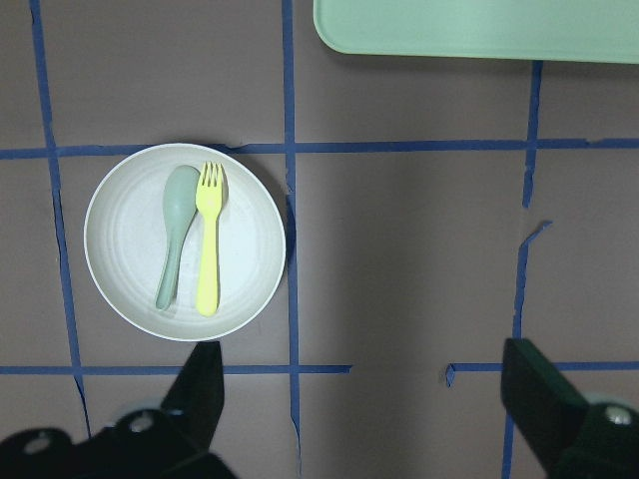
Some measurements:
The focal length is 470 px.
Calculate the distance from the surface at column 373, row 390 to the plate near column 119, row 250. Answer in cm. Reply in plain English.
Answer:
The plate near column 119, row 250 lies at a distance from the surface at column 373, row 390 of about 31.2 centimetres.
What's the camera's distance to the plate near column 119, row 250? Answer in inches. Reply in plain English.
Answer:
The distance from the camera to the plate near column 119, row 250 is 19.2 inches.
